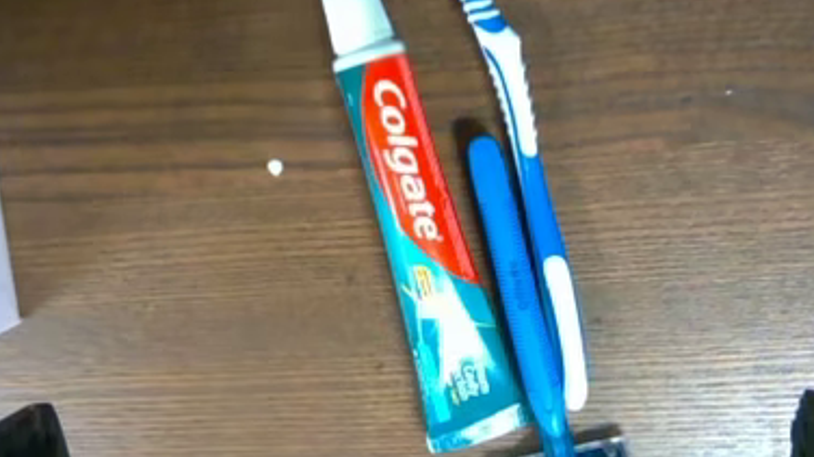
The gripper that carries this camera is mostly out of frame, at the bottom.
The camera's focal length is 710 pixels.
1. camera to the blue razor at (522, 341) distance pls
Reply in plain English.
It's about 211 millimeters away.
2. How much should the claw move across and up or down to aim at the blue toothbrush at (507, 81)? Reply in plain English.
Just 30 millimeters to the right and 14 millimeters up.
3. Determine how far the end effector tips are from the Colgate toothpaste tube at (414, 243). Reply in plain English.
113 millimeters.
4. how far sideways is the blue razor at (522, 341) from the tool tip
Reply in plain English.
From here, 35 millimeters to the right.
5. How far must the jaws travel forward to reach the level of the blue toothbrush at (507, 81)? Reply in plain English.
Roughly 127 millimeters ahead of the tips.
